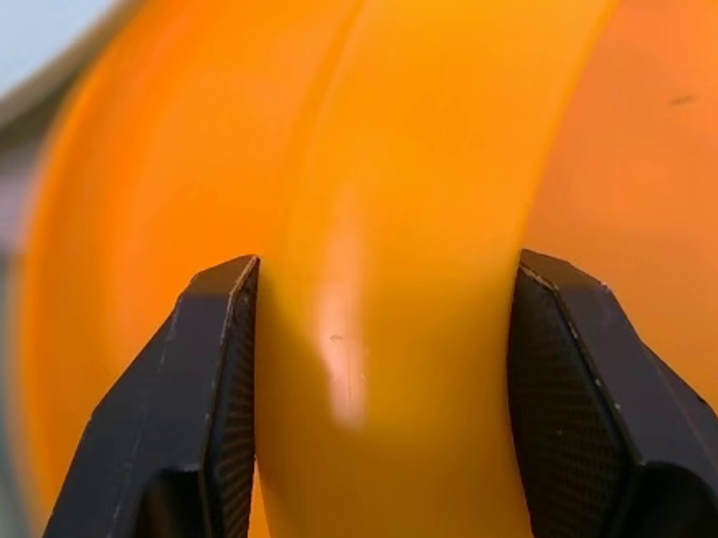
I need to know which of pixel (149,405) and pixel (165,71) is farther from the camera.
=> pixel (165,71)
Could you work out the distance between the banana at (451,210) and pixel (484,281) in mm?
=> 10
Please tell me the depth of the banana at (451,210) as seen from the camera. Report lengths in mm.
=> 85
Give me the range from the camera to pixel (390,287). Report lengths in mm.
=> 83
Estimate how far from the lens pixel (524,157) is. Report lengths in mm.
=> 89
